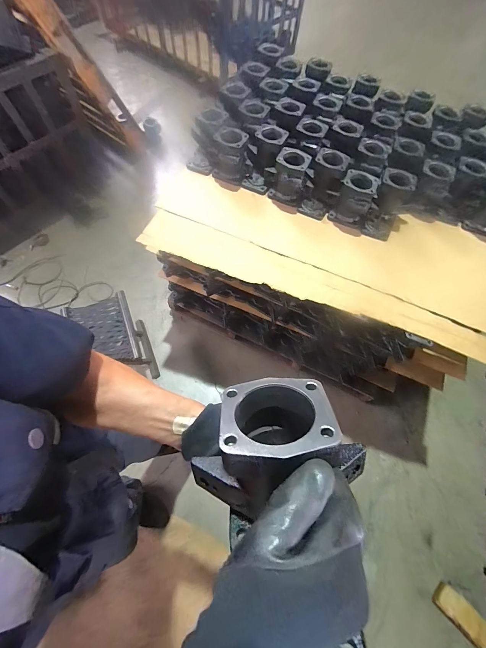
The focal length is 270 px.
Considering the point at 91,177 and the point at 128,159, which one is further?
the point at 128,159

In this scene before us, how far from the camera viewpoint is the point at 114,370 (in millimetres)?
343

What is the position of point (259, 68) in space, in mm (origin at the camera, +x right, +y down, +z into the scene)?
(67, -1025, 1096)

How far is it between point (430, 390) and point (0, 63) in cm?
243.3

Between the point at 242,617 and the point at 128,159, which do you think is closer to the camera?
the point at 242,617

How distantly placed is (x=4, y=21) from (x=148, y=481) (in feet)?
6.437

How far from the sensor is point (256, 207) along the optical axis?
0.987 meters

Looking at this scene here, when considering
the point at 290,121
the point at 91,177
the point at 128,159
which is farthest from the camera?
the point at 128,159

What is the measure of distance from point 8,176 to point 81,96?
0.648 m

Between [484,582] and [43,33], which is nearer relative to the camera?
[484,582]

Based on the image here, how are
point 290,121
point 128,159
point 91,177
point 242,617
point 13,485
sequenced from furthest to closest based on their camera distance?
point 128,159 → point 91,177 → point 290,121 → point 13,485 → point 242,617

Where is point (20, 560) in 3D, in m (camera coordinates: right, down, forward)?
(-0.145, 0.155, 0.178)

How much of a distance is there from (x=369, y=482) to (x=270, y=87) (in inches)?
65.93

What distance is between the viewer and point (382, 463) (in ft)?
4.040

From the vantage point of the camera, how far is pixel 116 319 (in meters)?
1.112

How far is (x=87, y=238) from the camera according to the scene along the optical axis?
159.4 centimetres

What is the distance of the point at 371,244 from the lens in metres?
0.903

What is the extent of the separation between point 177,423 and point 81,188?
1841mm

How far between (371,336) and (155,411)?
0.742 metres

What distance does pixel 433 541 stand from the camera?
3.827 feet

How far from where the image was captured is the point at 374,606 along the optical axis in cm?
103.8

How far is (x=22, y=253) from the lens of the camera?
1472 mm

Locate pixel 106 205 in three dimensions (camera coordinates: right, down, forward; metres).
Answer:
(-0.869, -0.756, 1.737)
